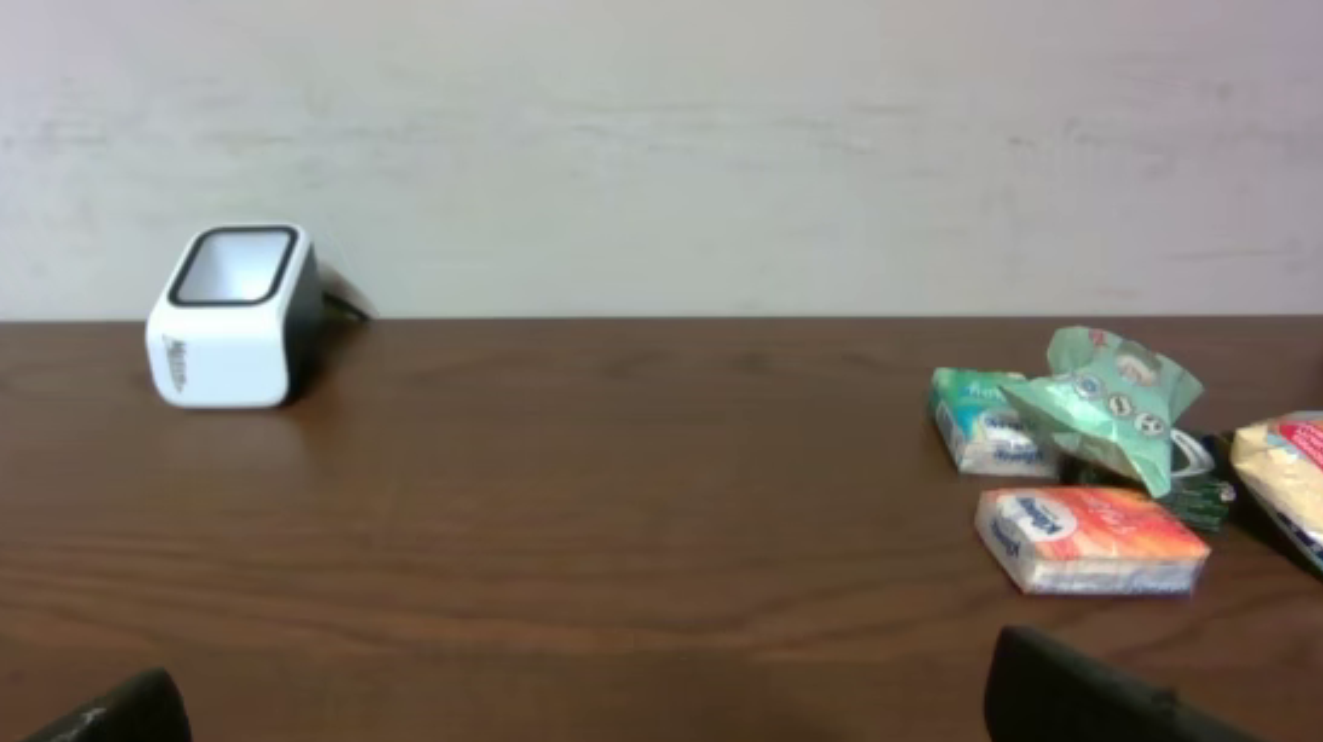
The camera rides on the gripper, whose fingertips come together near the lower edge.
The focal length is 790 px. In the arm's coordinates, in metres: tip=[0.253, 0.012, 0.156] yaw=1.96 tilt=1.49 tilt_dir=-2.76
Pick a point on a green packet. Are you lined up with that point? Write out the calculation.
Green packet: pixel (1106, 407)
Going straight down, the gripper lands: below the picture
Offset right in the picture ≈ 0.253 m
Offset up in the picture ≈ 0.259 m
Picture right, in the arm's axes = (cos(yaw), sin(yaw)) = (cos(1.96), sin(1.96)) = (-0.379, 0.925)
Picture up, in the arm's axes = (-sin(yaw), cos(yaw)) = (-0.925, -0.379)
Move = offset right · picture right + offset up · picture up = 0.253 · (-0.379, 0.925) + 0.259 · (-0.925, -0.379) = (-0.335, 0.136) m
Target = tip + move = (0.253, 0.012) + (-0.335, 0.136) = (-0.082, 0.148) m
Length of the move = √((-0.335)² + 0.136²) = 0.362 m
Lined up (within 0.02 m)? 0.362 ≥ 0.02, so no
